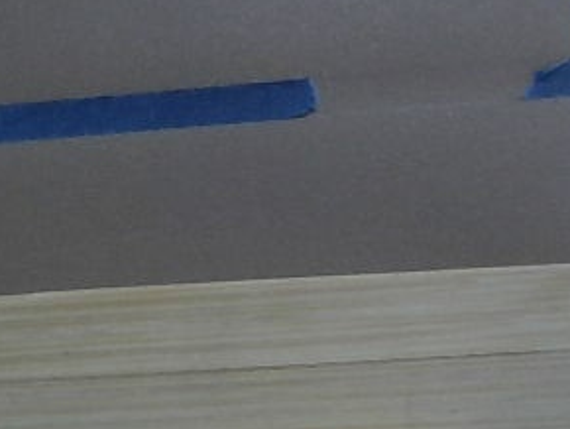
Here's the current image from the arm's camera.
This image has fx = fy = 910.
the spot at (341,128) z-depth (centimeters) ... 22.9
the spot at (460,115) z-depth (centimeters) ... 22.9
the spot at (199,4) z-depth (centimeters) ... 23.3
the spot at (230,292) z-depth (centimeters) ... 20.8
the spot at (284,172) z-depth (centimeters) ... 22.8
